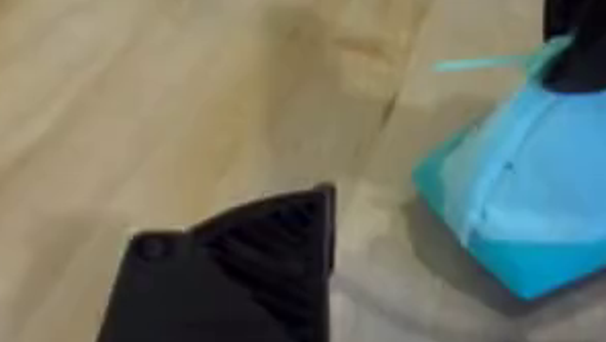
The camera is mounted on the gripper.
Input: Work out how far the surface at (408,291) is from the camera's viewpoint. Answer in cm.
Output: Approx. 31.1 centimetres.
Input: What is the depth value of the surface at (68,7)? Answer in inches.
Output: Approx. 15.7 inches.
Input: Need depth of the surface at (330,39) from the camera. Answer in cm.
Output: Approx. 41.5 centimetres.
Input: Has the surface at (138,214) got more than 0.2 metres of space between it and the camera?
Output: Yes.
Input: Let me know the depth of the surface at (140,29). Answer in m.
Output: Approx. 0.397 metres.
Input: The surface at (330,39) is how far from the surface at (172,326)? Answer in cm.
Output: Approx. 31.3 centimetres.
